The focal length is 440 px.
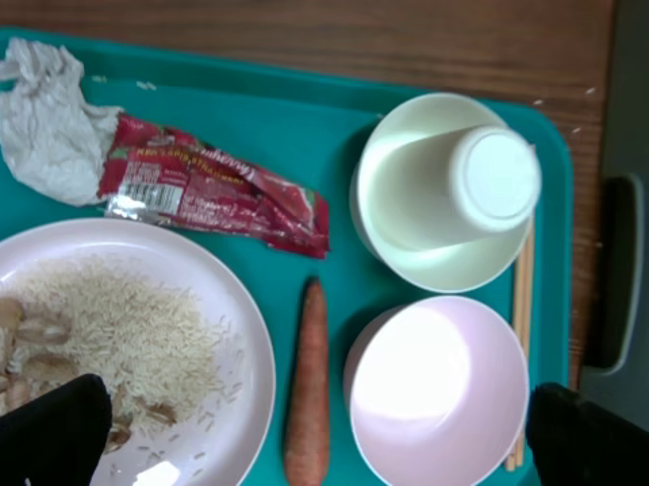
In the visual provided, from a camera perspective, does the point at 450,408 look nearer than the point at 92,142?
No

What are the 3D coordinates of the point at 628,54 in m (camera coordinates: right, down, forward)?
(0.245, -0.153, 0.354)

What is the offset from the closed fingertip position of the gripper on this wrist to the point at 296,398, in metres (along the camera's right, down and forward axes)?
(-0.015, 0.060, 0.168)

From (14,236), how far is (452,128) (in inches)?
9.67

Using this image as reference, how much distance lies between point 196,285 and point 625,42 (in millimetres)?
386

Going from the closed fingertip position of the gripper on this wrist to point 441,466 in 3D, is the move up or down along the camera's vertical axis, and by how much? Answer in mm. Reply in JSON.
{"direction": "down", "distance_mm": 110}

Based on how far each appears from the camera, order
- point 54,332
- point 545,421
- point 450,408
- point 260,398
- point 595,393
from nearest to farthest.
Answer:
point 545,421 < point 54,332 < point 260,398 < point 450,408 < point 595,393

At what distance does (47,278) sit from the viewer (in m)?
0.231

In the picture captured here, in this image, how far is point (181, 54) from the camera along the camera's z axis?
252 mm

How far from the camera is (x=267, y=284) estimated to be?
10.87 inches

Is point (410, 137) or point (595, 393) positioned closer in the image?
point (410, 137)

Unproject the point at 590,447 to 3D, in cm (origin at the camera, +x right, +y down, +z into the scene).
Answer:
(4.6, 3.5, 7.5)

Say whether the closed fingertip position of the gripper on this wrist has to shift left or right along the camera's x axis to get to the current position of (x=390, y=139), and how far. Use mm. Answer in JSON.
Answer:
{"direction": "right", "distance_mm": 40}

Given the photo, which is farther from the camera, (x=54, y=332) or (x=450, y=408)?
(x=450, y=408)

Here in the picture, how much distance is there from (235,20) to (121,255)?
0.162m

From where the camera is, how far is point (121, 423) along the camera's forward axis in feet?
0.799

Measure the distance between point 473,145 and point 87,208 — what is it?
0.212 metres

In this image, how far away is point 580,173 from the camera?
1.158ft

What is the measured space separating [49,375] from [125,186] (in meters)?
0.105

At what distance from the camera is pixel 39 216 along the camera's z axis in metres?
0.240

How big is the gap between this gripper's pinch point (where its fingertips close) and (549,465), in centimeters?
4.9

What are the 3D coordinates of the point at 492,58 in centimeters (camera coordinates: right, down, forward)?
(12.7, -13.9, 33.1)

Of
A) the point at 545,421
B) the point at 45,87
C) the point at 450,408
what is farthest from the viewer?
the point at 450,408

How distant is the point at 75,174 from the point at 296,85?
137mm

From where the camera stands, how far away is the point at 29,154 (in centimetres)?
21.0

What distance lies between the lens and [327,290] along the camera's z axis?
0.943 feet

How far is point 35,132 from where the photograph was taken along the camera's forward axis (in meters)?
0.207
